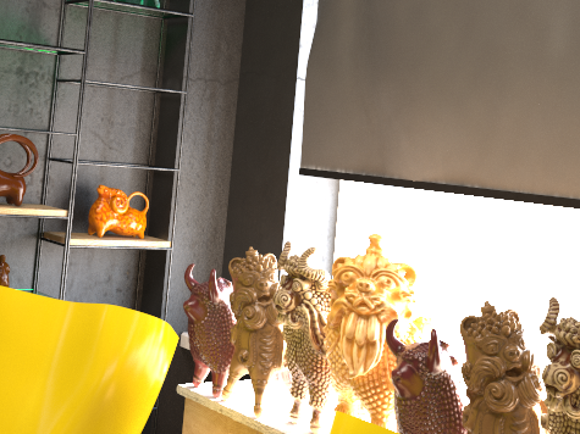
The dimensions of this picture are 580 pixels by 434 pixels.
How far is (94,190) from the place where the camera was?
4.72 metres

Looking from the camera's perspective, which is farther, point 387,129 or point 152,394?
point 387,129

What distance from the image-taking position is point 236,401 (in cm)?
381

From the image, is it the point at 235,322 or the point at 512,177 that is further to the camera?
the point at 235,322

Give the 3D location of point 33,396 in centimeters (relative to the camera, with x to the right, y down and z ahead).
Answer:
(-78, 54, 336)

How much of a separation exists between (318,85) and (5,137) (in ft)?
4.20

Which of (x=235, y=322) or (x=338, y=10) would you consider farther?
(x=338, y=10)

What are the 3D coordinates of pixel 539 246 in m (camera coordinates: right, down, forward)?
(0.87, 0.10, 3.87)

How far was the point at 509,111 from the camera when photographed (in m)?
3.60

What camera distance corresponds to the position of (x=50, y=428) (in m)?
3.28

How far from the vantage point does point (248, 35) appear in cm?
484

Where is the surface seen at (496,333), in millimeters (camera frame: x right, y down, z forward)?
(513, 285, 2794)

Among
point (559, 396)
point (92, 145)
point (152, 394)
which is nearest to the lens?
point (559, 396)

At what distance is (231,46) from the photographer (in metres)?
4.85

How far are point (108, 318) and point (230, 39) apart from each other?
193cm

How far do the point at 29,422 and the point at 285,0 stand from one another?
216 cm

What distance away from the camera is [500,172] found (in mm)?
3646

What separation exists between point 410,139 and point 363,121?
304 millimetres

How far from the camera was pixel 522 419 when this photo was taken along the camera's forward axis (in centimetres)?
279

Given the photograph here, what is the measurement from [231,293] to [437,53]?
1.12 metres

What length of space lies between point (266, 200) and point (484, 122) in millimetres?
1278

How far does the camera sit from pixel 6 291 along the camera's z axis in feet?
11.3

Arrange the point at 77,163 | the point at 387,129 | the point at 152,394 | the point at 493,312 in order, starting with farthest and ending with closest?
the point at 77,163 → the point at 387,129 → the point at 152,394 → the point at 493,312
